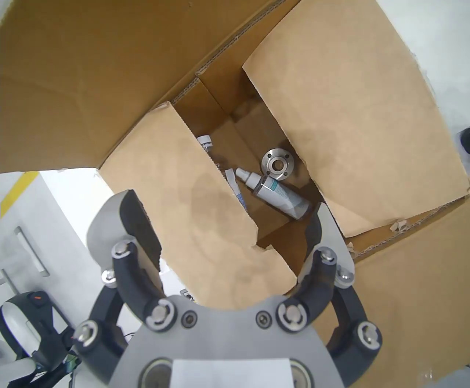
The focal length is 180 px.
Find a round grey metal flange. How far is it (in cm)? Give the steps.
Position in the image: (277, 164)
Edges: (263, 156), (293, 170)
Size in pixels = sqrt((293 - 263)^2 + (170 - 156)^2) = 33 px
Real size ≈ 5.6 cm
Depth = focal length * real size / size in pixels = 180 * 5.6 / 33 = 30.5 cm
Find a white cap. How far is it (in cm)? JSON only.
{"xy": [243, 174], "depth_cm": 30.2}
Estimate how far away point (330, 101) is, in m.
0.175
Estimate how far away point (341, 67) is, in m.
0.161
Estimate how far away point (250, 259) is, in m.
0.181
